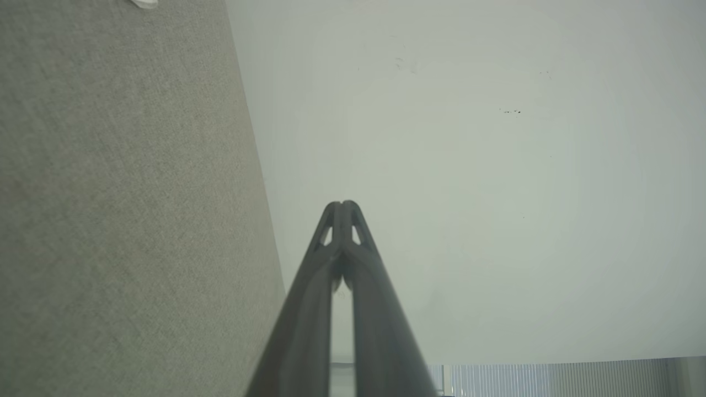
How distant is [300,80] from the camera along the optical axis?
53.8 cm

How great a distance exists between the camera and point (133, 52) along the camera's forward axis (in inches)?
6.54

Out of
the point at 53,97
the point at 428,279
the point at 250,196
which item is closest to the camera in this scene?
the point at 53,97

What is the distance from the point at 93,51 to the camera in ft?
0.46

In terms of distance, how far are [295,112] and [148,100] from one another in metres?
0.41

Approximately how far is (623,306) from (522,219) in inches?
20.27

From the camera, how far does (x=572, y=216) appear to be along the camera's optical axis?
28.87 inches

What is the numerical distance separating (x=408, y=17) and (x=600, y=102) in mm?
461

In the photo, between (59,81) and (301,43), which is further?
(301,43)

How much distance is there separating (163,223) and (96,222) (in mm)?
52

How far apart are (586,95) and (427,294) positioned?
0.71m

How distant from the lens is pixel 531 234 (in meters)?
0.77

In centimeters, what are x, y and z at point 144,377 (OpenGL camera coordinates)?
(-14.2, -12.9, -17.7)

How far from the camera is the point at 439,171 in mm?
659

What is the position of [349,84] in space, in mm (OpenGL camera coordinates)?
(-4, 213, -543)

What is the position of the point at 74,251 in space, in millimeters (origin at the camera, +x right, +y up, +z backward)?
(-142, -32, -132)

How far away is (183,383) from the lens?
8.51 inches

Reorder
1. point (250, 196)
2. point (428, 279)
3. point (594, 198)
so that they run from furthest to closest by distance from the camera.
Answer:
point (428, 279) → point (594, 198) → point (250, 196)

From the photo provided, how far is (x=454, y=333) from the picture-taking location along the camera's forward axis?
96.7 centimetres

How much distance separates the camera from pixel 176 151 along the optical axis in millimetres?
209

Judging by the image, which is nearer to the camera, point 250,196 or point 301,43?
point 250,196

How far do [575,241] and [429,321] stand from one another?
556mm

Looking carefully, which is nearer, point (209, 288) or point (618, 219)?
point (209, 288)
